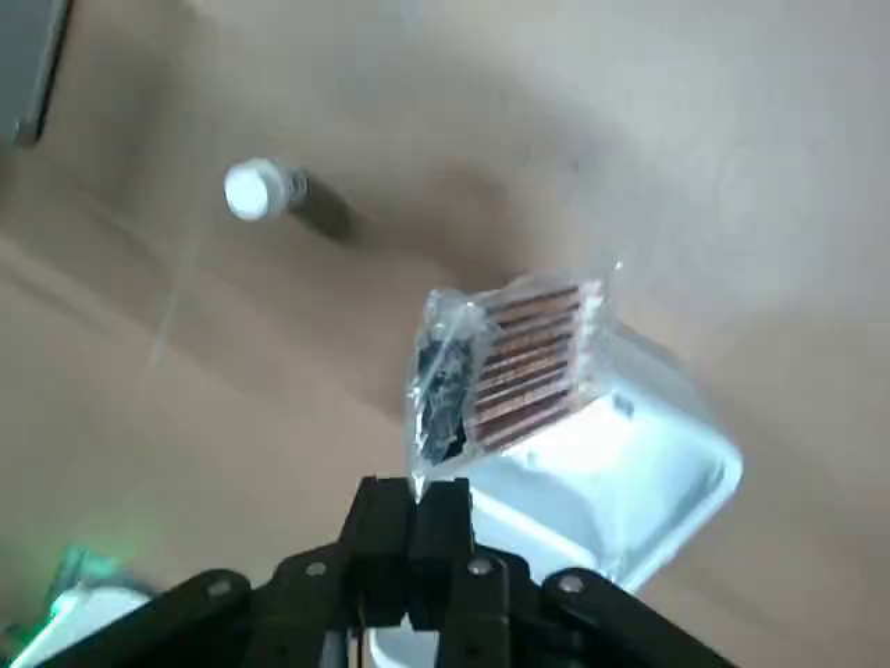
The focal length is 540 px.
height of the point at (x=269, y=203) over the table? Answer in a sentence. Its height is 57 millimetres.
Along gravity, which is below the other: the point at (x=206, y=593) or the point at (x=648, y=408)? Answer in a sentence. The point at (x=648, y=408) is lower.
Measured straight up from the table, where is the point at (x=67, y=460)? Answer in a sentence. Its height is 0 millimetres.
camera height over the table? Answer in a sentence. It's 375 millimetres up.
